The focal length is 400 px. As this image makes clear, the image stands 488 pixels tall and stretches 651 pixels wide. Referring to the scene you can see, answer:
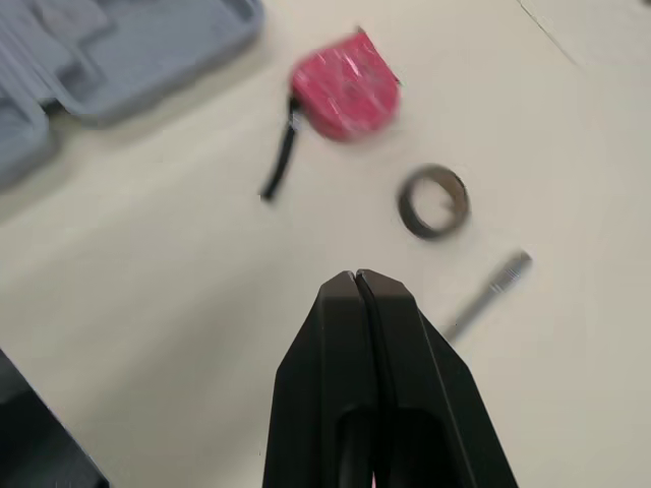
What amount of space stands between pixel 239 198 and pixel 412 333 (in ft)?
0.512

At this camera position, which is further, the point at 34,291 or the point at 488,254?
the point at 488,254

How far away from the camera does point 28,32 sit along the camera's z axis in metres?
0.191

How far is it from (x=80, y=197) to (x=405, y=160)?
6.79 inches

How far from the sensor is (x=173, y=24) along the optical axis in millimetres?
214

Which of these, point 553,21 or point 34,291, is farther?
point 553,21

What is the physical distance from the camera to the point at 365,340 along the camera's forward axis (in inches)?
2.66

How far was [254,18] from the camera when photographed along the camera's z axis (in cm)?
21.7

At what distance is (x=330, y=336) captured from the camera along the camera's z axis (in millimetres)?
68

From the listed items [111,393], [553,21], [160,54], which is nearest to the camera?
[111,393]

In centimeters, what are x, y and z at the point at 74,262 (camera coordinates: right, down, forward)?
(-11.6, 0.7, 18.2)

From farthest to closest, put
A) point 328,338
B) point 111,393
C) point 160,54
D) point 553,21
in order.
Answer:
point 553,21 > point 160,54 > point 111,393 > point 328,338

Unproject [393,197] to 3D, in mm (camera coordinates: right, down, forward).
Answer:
(39, -29, 228)

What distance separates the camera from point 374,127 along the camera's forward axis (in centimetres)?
22.6

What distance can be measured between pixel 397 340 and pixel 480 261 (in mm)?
181

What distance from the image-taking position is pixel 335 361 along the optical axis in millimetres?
64

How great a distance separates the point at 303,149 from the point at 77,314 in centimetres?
13.8

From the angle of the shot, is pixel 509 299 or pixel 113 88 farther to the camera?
pixel 509 299

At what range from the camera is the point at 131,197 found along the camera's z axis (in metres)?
0.194

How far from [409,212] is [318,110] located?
0.250 feet

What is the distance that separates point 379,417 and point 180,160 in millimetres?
180

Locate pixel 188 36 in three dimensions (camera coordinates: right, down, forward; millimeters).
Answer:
(-75, -116, 215)

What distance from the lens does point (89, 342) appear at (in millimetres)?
177
